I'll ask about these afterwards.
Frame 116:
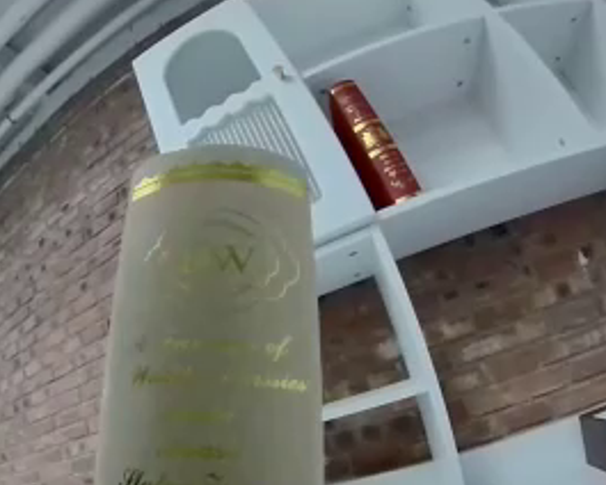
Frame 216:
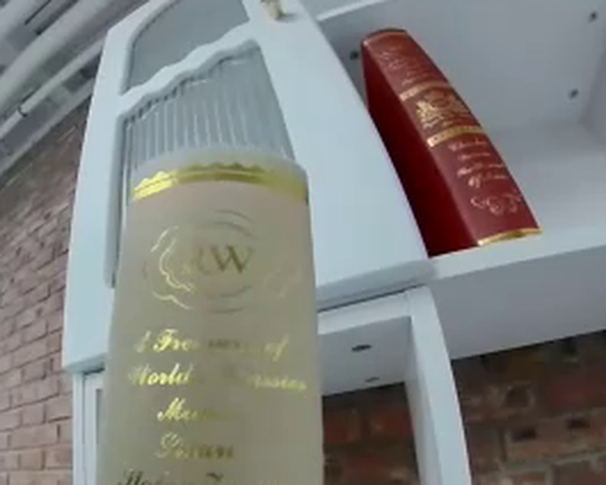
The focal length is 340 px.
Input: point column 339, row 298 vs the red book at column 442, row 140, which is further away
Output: The red book at column 442, row 140
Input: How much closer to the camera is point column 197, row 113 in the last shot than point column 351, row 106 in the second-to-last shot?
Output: 308 millimetres
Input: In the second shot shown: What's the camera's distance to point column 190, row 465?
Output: 57 millimetres
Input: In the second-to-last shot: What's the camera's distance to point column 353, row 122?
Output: 662 millimetres
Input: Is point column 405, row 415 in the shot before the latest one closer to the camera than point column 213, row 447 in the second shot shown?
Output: No
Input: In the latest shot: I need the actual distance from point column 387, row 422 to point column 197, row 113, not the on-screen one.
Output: 445 millimetres
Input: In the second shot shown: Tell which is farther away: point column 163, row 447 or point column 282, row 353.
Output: Point column 282, row 353
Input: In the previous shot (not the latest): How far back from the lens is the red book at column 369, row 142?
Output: 640 millimetres
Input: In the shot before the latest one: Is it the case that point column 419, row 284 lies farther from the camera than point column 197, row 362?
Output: Yes
